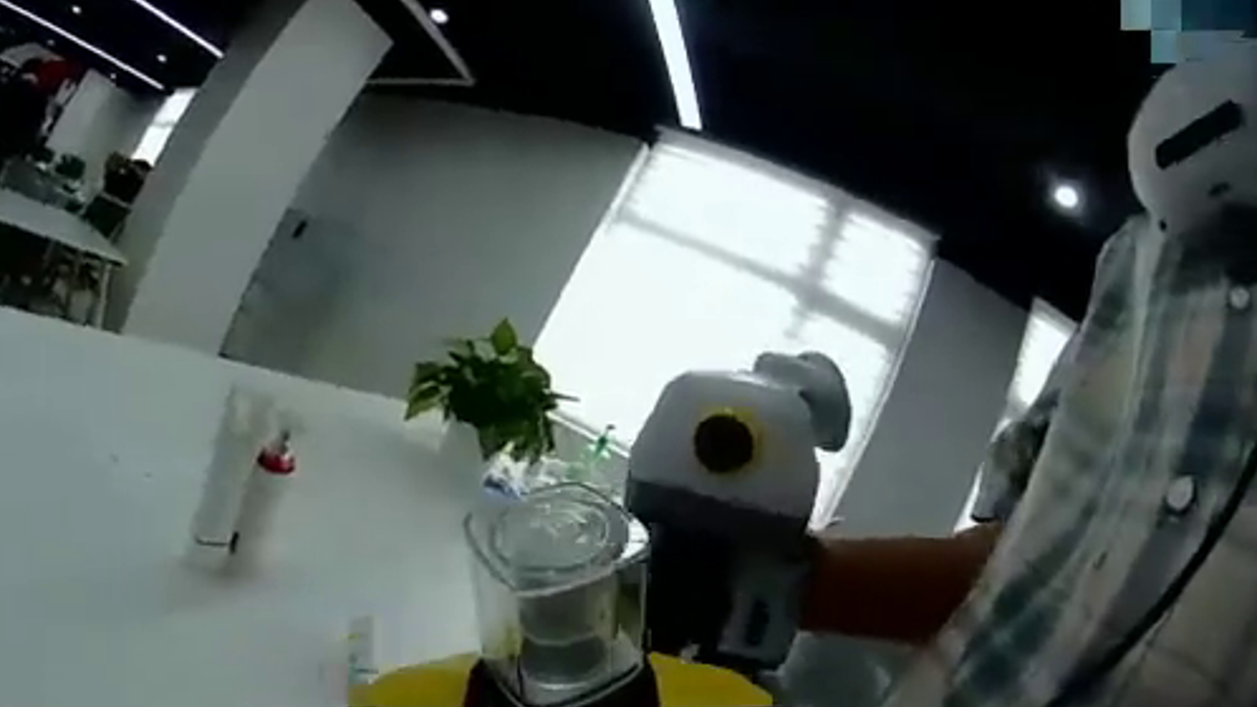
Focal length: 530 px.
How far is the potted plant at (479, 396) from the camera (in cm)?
130.8
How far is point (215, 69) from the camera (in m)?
2.07
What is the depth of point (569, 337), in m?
2.79
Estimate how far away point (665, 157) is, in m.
2.76
